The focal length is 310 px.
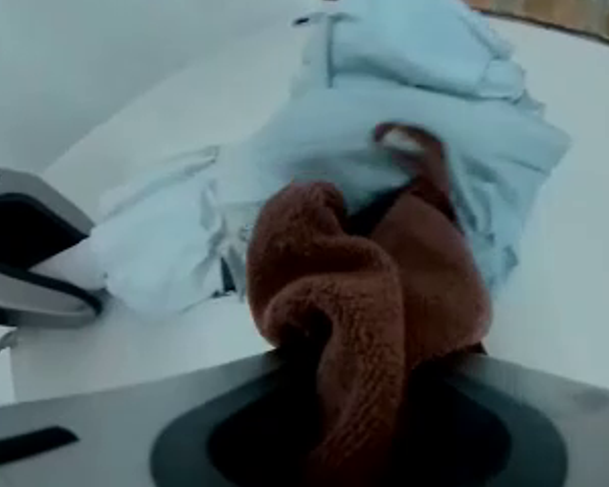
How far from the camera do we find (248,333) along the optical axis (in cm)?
16.6

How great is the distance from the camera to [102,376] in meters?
0.184

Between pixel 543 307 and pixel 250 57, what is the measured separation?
1.419ft

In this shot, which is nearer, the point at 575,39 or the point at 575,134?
the point at 575,134

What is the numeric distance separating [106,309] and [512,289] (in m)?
0.256

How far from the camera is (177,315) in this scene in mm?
187

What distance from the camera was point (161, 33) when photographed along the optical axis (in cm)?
39.8

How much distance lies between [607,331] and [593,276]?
0.098 feet

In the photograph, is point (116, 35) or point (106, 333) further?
point (116, 35)

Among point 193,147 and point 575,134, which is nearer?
point 575,134

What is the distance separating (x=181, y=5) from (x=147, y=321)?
46.1 cm

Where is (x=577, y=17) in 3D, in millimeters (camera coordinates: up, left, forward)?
(246, -293, 198)

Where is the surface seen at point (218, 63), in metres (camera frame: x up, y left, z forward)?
(0.255, 0.134, 0.402)

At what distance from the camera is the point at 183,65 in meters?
0.443

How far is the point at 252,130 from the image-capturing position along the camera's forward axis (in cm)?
27.1

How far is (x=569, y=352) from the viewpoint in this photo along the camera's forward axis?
0.107 meters

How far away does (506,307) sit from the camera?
12.7 cm

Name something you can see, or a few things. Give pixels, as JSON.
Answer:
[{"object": "rust-brown cloth", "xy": [366, 285]}]
